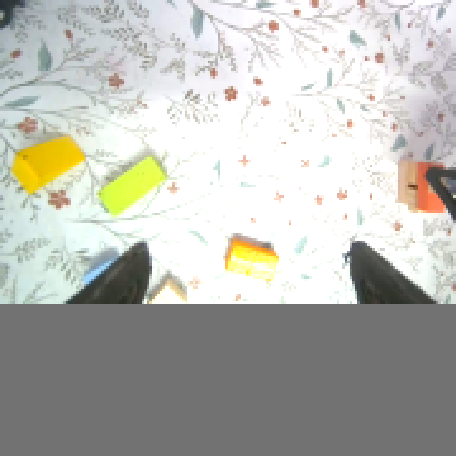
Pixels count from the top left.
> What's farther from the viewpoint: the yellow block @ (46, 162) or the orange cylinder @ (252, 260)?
the orange cylinder
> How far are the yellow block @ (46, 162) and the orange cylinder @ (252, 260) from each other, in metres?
0.226 meters
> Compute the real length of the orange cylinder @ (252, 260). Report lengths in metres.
0.060 meters
